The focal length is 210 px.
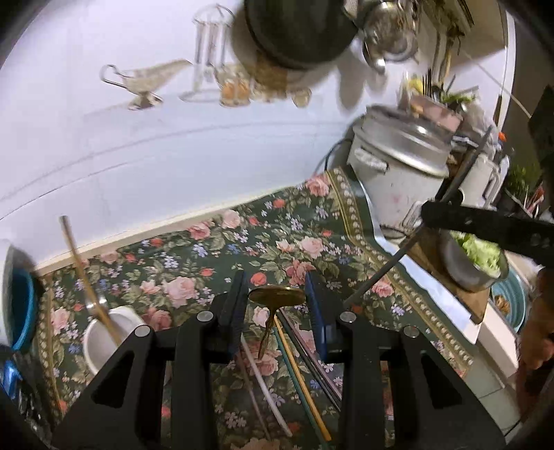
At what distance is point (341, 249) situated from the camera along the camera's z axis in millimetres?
431

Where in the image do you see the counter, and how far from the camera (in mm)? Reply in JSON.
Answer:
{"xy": [446, 294], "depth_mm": 346}

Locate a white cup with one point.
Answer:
[103, 339]

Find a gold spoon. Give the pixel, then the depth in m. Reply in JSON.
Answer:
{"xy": [277, 295], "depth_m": 0.117}

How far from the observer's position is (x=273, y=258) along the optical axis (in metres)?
0.389

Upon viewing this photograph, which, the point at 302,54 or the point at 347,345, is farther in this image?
the point at 302,54

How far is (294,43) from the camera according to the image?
0.227m

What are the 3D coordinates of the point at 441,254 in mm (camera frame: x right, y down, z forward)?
(392, 74, 395)

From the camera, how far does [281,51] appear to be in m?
0.240

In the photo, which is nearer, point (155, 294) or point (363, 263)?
point (155, 294)

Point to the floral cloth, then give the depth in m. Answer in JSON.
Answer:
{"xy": [242, 249], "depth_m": 0.394}

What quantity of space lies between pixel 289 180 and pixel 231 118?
21.6 cm

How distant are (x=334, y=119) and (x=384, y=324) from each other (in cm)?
44.5

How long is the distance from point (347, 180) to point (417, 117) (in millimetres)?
237

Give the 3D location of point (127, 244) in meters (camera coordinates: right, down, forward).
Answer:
(-0.281, 0.039, 0.327)

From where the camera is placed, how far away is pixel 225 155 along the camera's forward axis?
36.2 cm

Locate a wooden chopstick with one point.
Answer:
[82, 276]

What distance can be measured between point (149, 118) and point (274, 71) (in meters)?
0.220

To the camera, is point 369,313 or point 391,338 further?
point 369,313

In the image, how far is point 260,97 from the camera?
0.323 meters

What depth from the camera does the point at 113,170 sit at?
252mm

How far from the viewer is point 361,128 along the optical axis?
17.04 inches
